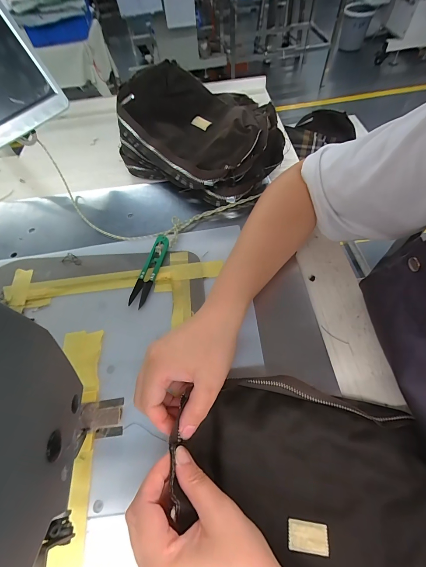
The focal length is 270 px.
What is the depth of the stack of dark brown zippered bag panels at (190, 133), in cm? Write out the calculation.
Opposite edges: (117, 95), (280, 164)
True span ≈ 29.7 cm
Span in pixels = √((280 − 117)² + (164 − 95)²) = 177 px
Depth = focal length × true span / span in pixels = 270 × 29.7 / 177 = 45.3 cm
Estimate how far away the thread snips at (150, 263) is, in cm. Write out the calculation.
Opposite edges: (160, 234), (129, 305)
True span ≈ 10.1 cm
Span in pixels = √((160 − 129)² + (305 − 234)²) = 77 px
Depth = focal length × true span / span in pixels = 270 × 10.1 / 77 = 35.4 cm
